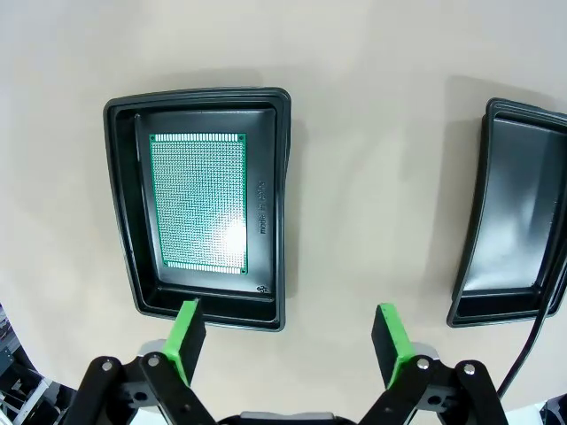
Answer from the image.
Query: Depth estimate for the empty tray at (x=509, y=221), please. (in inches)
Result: I'd say 9.1 in.
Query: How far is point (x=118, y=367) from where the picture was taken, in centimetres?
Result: Maybe 8.9 cm.
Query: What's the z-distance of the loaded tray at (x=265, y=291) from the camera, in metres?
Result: 0.278 m.
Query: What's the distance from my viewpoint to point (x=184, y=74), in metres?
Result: Roughly 0.217 m.
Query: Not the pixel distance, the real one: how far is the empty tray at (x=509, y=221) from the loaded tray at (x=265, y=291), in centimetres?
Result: Roughly 23.1 cm in a straight line.
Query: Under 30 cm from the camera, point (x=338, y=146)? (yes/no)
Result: yes
